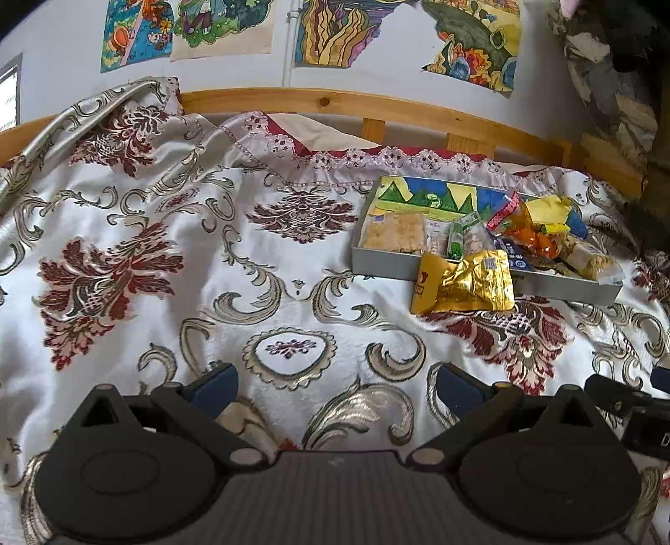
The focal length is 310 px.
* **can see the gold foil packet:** yes
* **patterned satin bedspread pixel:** (189, 259)
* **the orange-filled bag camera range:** 33.8 centimeters
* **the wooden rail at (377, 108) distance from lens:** 55.3 centimeters
